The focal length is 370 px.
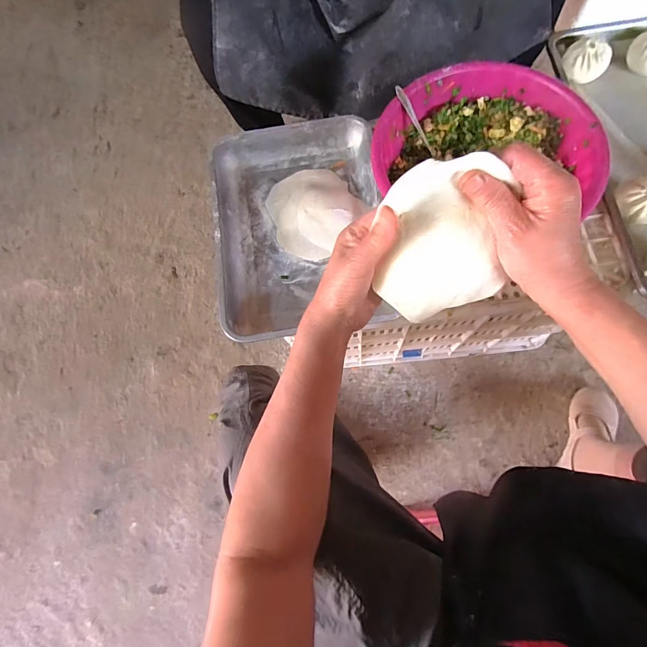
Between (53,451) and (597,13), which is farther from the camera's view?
(597,13)

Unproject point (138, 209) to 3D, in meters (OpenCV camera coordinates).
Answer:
(-0.533, -0.327, 1.066)

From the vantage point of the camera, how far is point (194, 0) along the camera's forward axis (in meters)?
0.694

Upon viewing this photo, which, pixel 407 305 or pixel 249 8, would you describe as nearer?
pixel 407 305

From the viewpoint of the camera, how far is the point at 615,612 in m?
0.346

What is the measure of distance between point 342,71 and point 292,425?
791mm

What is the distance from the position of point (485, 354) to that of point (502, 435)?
18.3 centimetres

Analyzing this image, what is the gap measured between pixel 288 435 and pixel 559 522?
359 millimetres

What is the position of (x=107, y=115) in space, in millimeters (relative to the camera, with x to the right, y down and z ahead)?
(-699, -673, 1198)

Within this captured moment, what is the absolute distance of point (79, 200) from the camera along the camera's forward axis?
3.633 ft

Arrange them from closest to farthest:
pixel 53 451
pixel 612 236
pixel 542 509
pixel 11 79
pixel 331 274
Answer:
pixel 331 274
pixel 542 509
pixel 612 236
pixel 53 451
pixel 11 79

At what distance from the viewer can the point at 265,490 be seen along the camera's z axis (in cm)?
30.0

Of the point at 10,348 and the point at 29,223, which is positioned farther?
the point at 29,223

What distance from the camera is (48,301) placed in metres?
1.001

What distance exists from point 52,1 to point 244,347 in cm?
156.9

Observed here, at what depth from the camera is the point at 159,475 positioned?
0.850m

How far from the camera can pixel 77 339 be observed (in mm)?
965

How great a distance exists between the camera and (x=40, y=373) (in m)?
0.936

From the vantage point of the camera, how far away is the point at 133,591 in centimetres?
79.2

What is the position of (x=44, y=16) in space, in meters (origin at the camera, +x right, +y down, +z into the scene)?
(-1.025, -1.131, 1.361)

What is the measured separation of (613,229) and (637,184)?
0.099m

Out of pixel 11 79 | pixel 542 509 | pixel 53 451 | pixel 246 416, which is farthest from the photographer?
pixel 11 79

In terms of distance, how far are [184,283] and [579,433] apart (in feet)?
3.211
